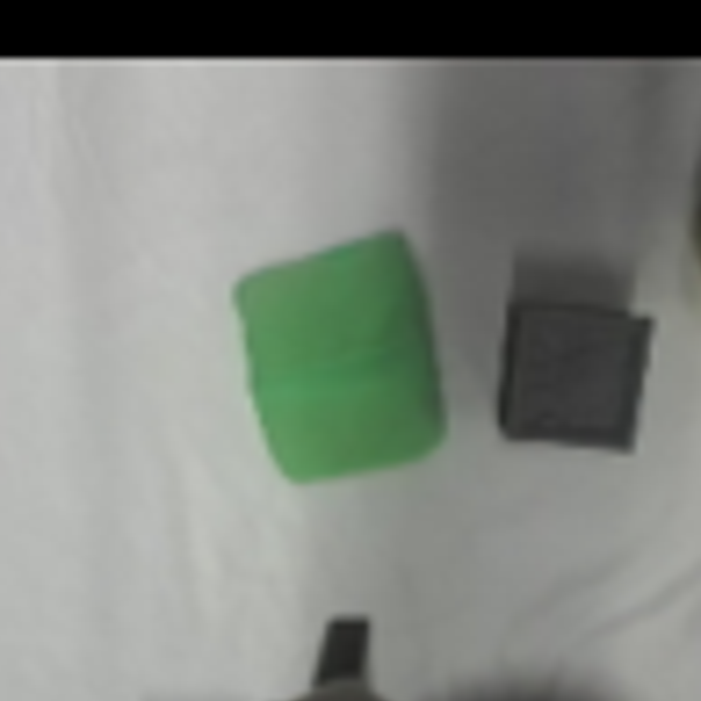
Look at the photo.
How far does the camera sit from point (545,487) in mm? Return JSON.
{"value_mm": 421}
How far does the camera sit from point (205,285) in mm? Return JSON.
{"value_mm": 432}
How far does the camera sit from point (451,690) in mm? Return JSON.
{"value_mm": 428}
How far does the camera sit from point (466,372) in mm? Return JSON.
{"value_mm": 422}
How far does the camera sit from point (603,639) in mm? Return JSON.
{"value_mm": 420}
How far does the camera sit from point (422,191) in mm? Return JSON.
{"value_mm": 421}
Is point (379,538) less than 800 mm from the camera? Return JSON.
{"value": true}
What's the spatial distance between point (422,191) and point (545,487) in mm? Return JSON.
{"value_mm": 151}
